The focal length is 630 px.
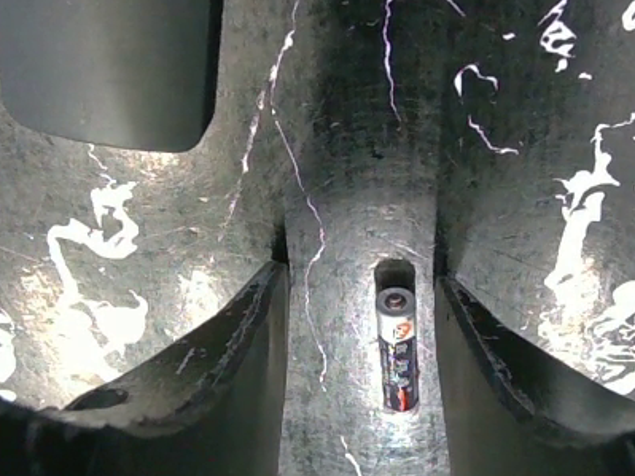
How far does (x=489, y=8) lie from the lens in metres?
0.108

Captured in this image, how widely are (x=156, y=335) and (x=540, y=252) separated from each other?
0.101 metres

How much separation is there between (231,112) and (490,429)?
79mm

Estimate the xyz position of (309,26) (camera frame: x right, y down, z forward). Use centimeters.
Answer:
(-0.1, -3.9, 11.3)

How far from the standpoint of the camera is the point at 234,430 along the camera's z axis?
0.253ft

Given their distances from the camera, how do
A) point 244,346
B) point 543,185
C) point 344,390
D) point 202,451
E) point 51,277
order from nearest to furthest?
point 202,451, point 244,346, point 543,185, point 51,277, point 344,390

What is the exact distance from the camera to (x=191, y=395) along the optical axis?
0.275ft

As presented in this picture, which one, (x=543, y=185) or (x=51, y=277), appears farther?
(x=51, y=277)

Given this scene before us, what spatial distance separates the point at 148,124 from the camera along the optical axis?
12.2cm

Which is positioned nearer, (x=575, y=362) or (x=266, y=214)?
(x=266, y=214)

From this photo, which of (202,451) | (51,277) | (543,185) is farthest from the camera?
(51,277)

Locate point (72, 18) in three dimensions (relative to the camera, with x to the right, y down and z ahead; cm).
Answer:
(-4.2, -3.8, 11.1)

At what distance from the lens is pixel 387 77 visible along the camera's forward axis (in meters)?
0.118

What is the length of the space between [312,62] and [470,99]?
0.032 metres

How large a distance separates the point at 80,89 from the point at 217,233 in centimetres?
4.4

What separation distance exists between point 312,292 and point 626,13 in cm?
9.3

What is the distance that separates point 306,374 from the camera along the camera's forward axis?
0.176 meters

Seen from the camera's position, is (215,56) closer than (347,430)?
Yes

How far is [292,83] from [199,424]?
71mm

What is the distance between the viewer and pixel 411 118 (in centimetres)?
12.4

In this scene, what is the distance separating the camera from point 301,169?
0.437 feet

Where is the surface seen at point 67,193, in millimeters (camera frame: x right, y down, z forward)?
(-55, -10, 142)

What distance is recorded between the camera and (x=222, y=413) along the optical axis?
0.247 feet
